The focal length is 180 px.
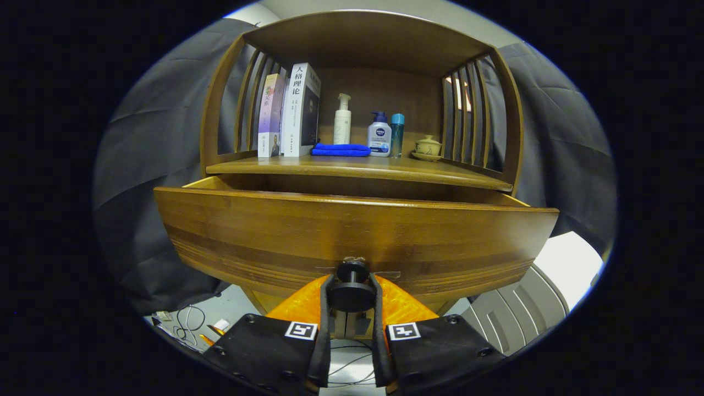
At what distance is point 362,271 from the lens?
0.438ft

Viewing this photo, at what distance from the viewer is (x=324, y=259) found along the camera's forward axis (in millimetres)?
143

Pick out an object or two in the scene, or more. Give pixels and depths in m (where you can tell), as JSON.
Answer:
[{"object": "pale lilac paperback", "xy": [271, 115], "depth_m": 0.324}, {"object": "folded blue cloth", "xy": [341, 149], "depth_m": 0.396}, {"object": "countertop", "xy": [352, 168], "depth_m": 0.228}, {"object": "saucer", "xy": [427, 157], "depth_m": 0.457}, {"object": "teal-capped clear bottle", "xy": [397, 135]}, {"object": "slim white pump bottle", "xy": [342, 120], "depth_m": 0.422}]

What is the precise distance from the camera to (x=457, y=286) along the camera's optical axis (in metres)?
0.157

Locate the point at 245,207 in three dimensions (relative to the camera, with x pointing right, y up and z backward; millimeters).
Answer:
(-95, -7, -129)

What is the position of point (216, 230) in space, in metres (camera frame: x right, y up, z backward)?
(-0.147, -0.037, -0.139)

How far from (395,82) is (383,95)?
84mm

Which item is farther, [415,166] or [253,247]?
[415,166]

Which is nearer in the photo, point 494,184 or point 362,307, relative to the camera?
point 362,307

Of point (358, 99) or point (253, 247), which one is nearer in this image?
point (253, 247)

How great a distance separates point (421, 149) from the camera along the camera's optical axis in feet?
1.521

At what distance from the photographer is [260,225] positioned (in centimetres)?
13.4

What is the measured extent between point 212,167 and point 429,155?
1.694 ft

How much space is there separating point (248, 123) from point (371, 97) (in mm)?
396

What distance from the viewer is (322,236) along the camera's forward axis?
0.136m

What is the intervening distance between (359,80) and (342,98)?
17.2 centimetres

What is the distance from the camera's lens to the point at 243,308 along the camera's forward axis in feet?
1.829

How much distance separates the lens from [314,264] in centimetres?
14.6
